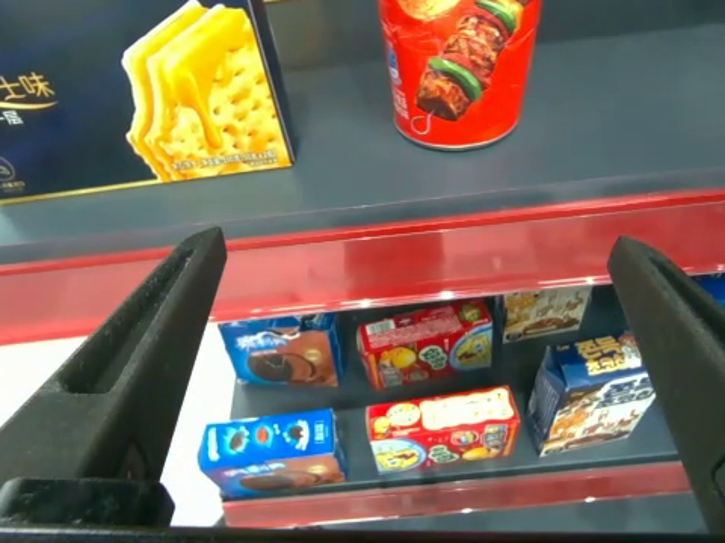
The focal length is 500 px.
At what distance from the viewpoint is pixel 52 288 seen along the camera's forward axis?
0.24 m

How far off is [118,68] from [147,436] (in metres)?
0.19

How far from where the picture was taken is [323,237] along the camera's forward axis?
0.741 ft

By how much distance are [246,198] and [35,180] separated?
0.11 meters

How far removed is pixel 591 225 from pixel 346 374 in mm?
416

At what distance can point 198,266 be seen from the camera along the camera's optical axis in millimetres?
110

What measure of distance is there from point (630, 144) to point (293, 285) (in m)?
0.18

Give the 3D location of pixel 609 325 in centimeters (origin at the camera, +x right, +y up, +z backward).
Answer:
(29.6, -6.4, -58.0)

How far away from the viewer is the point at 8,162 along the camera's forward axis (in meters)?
0.25

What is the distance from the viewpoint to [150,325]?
92mm

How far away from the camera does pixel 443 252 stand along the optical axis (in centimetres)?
22.7

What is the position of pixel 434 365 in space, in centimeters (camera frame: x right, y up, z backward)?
(8.2, -10.7, -55.5)

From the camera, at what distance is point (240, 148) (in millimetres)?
246

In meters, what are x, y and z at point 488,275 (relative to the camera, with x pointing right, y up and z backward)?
(0.060, -0.002, -0.232)

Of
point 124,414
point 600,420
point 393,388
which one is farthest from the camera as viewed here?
point 393,388

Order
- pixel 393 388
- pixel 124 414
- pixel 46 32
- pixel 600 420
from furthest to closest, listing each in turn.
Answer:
pixel 393 388 > pixel 600 420 > pixel 46 32 > pixel 124 414

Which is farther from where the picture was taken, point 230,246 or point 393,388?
point 393,388

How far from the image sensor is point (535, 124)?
256 millimetres

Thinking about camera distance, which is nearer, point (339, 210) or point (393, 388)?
point (339, 210)

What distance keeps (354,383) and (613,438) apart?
285 millimetres

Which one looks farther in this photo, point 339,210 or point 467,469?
point 467,469

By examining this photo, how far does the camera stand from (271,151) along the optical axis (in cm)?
24.9

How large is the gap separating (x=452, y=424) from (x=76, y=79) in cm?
39.8
